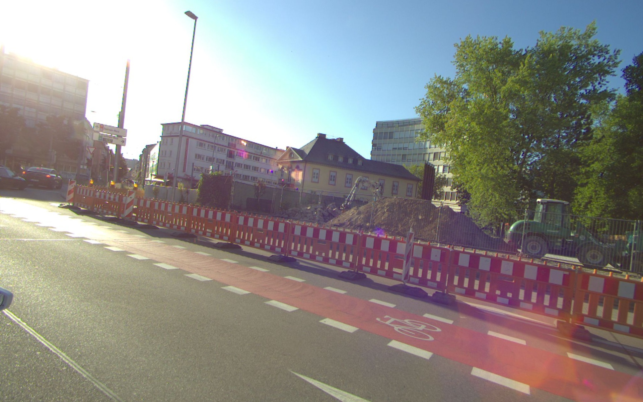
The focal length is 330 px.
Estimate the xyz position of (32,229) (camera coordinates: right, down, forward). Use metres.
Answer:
(-7.66, 0.50, 8.70)

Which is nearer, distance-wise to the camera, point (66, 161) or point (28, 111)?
point (28, 111)

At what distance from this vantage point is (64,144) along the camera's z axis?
2318 inches

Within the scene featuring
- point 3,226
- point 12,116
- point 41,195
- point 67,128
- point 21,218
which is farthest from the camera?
point 67,128

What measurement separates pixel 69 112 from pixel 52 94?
12.4 feet

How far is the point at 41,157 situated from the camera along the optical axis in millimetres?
61962

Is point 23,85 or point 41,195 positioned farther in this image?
point 23,85

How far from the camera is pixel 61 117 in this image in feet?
197

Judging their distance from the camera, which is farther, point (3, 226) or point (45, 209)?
point (45, 209)

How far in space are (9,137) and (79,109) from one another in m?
13.7

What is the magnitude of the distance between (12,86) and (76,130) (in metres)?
11.8

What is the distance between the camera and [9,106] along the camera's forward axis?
190ft

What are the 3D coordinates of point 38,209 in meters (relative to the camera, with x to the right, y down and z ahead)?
(-11.80, -0.03, 13.68)

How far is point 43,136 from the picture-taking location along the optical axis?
5665 centimetres

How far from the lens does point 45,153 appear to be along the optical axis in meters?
58.1

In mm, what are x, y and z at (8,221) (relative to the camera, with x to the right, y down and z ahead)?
(-9125, 331, 9598)

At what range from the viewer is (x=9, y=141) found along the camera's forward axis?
63.2 metres

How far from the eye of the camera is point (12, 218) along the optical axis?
34.0 ft

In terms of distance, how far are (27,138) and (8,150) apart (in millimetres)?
5614

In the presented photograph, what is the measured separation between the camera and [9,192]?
2058cm

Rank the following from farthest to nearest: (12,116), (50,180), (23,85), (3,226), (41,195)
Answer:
(23,85) > (12,116) > (50,180) > (41,195) > (3,226)

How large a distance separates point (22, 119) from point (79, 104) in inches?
488

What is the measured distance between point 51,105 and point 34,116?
11.5ft
